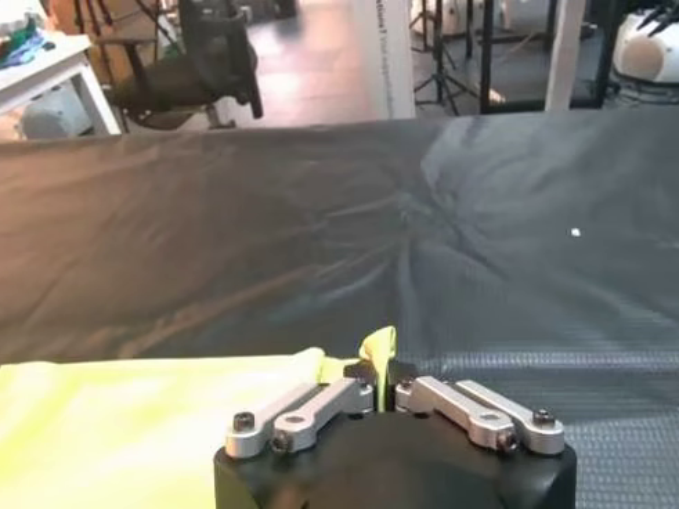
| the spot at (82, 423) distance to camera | 0.230 meters. |
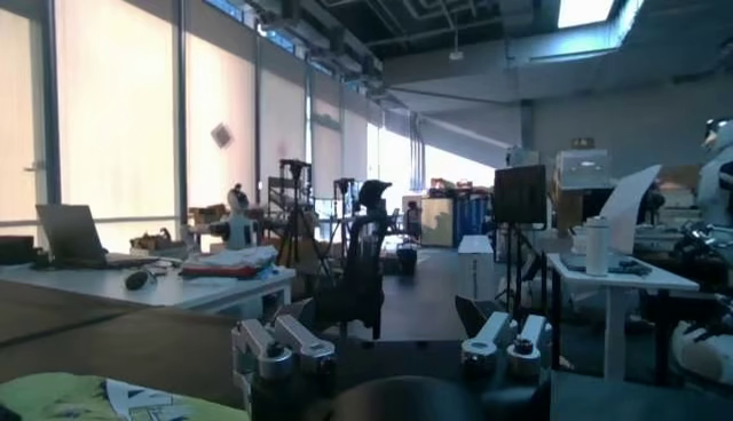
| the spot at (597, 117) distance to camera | 6.901 meters. |
